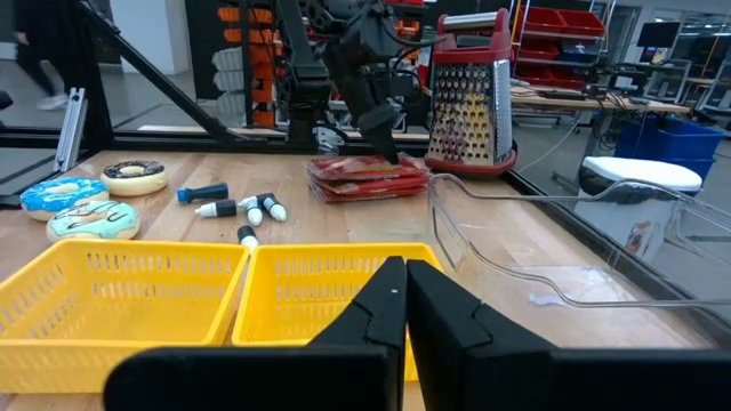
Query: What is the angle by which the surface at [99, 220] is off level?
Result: ~1 degree
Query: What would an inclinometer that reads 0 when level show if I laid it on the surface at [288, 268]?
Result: ~78 degrees
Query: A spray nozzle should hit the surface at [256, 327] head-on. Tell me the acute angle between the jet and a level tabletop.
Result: ~9 degrees
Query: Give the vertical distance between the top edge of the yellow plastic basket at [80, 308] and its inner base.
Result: ~0.05 meters
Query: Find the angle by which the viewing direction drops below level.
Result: ~27 degrees
